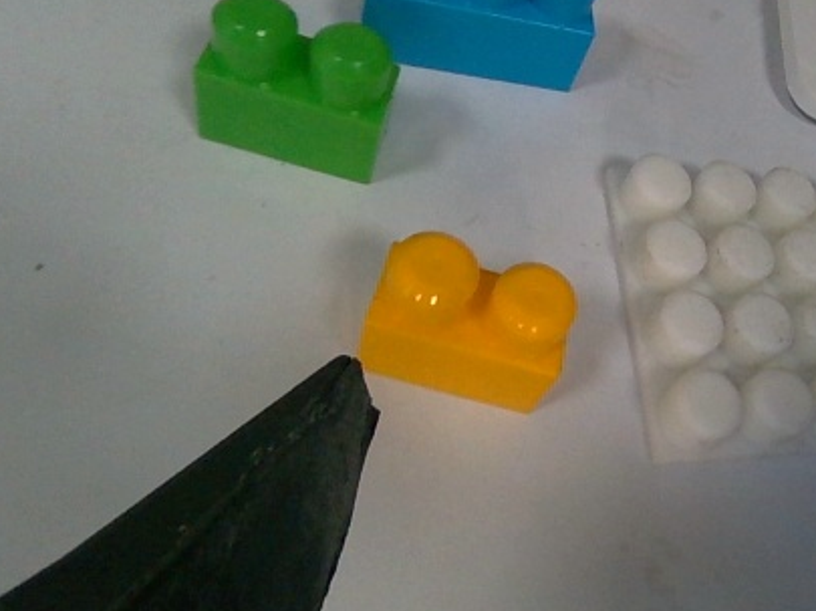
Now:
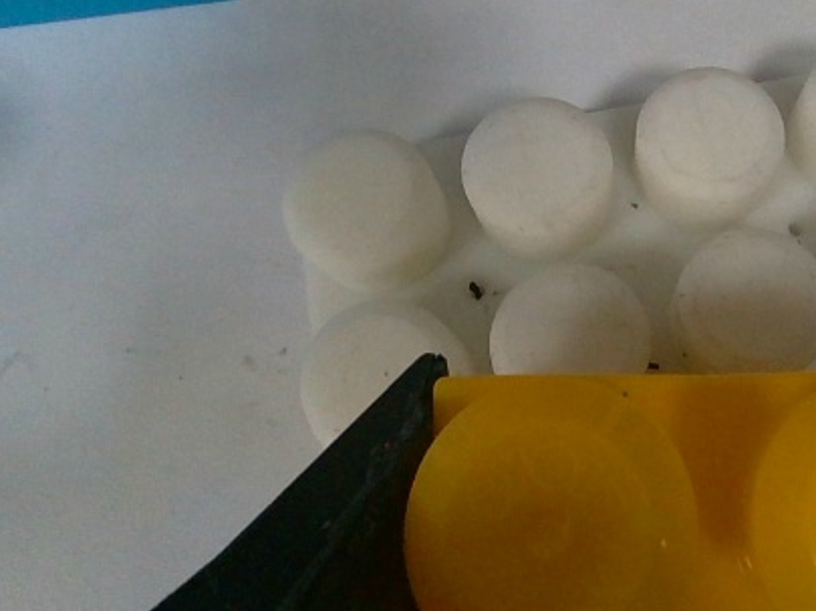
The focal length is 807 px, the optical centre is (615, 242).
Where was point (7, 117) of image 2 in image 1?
[465, 114]
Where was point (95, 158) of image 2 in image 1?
[508, 142]
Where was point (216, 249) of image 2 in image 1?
[566, 194]
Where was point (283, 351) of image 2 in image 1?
[599, 243]
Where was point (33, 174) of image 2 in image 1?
[479, 141]
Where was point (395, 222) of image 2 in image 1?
[681, 191]
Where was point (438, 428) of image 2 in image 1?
on the gripper
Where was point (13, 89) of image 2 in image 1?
[467, 102]
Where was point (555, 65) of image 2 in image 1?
[707, 158]
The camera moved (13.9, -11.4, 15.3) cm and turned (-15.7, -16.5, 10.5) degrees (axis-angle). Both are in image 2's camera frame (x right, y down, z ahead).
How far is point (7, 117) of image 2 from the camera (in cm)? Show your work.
Same point in image 1: (465, 114)
Lens distortion: too large to triangulate
Depth by eye ≈ 16.3 cm
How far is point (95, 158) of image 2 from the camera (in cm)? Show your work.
Same point in image 1: (508, 142)
Lens distortion: small
Without the rotation = (508, 142) rotated by (15.7, 16.5, -10.5) degrees = (704, -96)
Shift in x = 704 - 95 = 609 px
Pixels from centre = 704 - 615 = 89 px
Depth = (focal length * move right - pixels from centre * move ahead) / shift = (807 * 13.9 - 89 * 15.3) / 609 = (11217.3 - 1361.7) / 609 = 9855.6 / 609 = 16.2 cm
